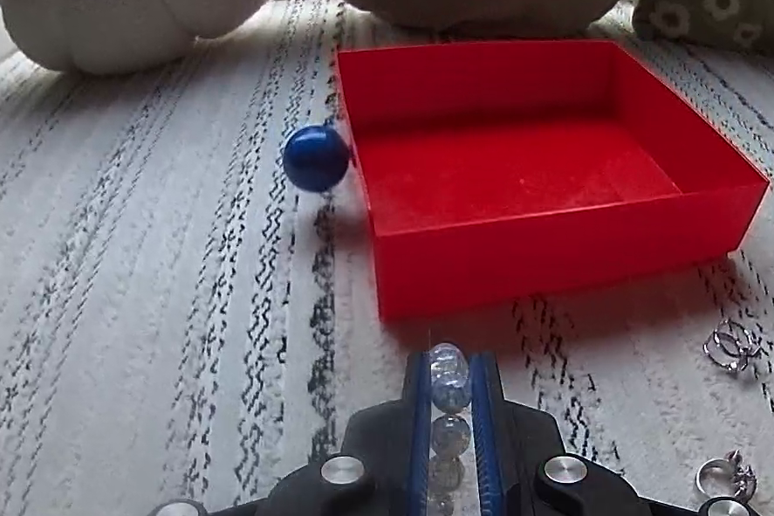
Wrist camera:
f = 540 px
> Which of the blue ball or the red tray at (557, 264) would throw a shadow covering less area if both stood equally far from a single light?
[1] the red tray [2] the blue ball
2
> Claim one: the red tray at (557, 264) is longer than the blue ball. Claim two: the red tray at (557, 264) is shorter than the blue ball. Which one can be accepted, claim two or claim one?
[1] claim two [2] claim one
2
